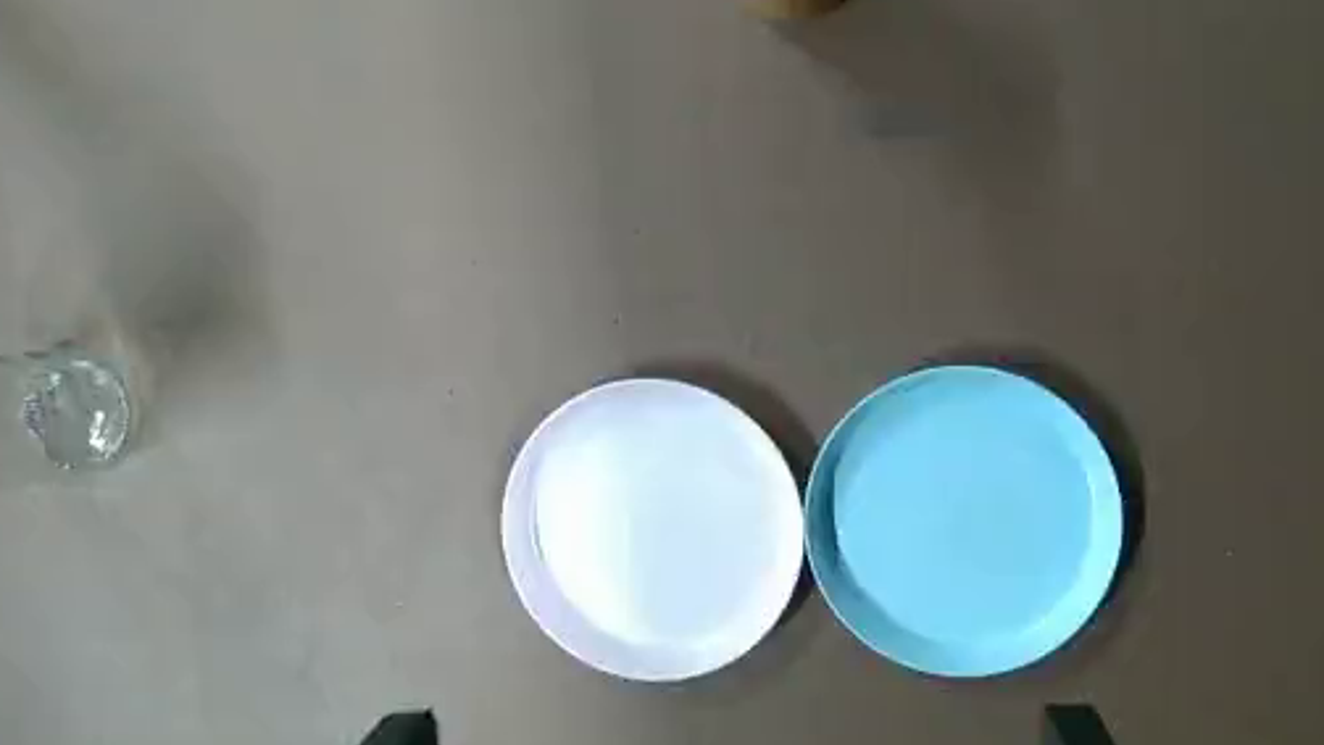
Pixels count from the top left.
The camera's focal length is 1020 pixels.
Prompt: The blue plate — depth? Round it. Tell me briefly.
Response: The camera is separated from the blue plate by 60 cm.

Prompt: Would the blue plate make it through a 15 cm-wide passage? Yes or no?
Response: no

